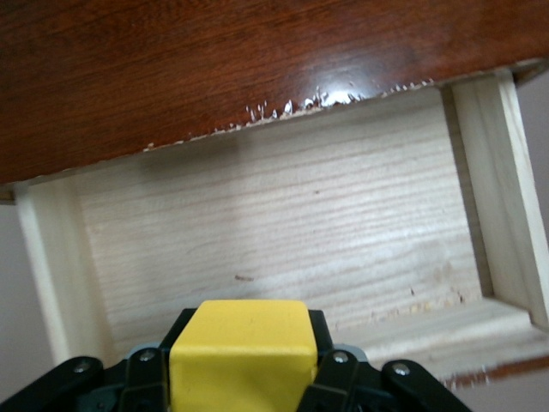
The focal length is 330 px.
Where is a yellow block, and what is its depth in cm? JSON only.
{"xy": [243, 356], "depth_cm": 11.0}
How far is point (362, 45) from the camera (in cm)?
17.4
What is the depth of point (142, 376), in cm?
10.4
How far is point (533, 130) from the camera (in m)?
0.306
